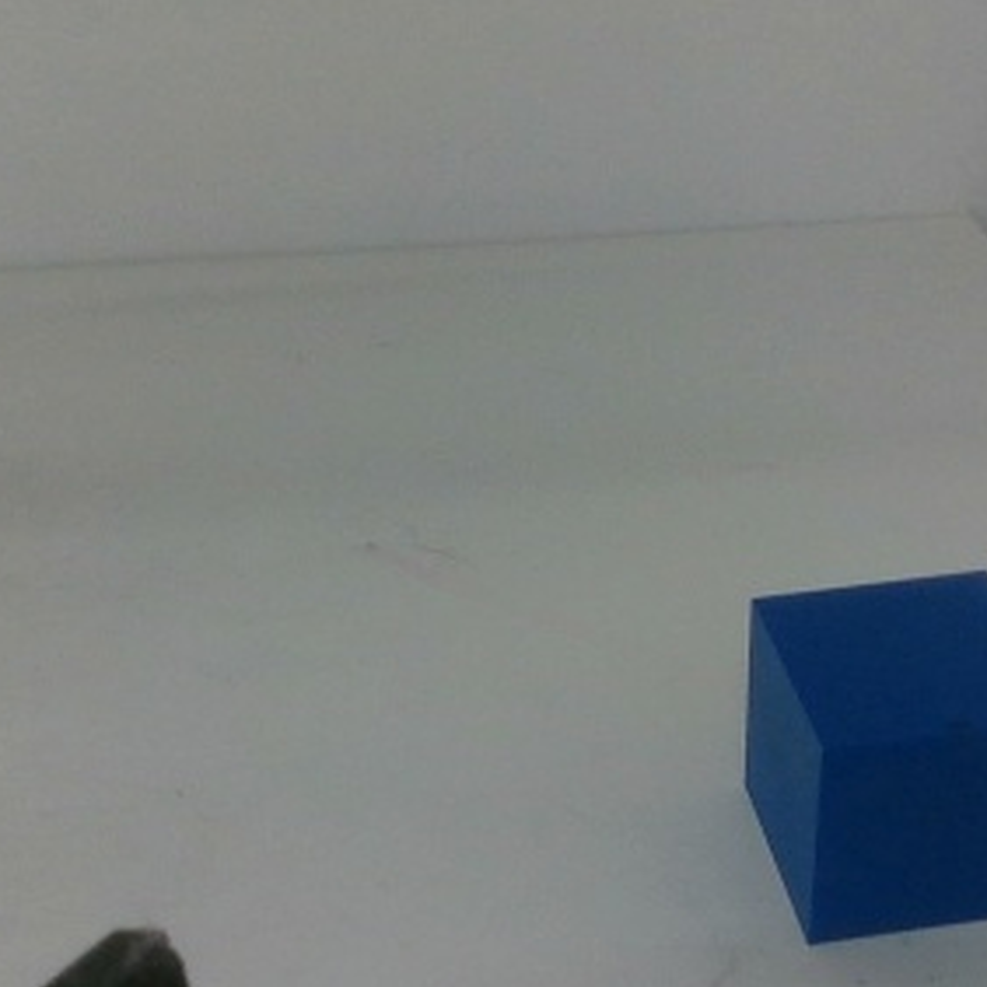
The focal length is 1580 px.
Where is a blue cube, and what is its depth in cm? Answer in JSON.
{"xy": [911, 708], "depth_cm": 29.3}
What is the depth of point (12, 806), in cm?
35.3
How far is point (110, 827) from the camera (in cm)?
34.7
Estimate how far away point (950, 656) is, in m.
0.307
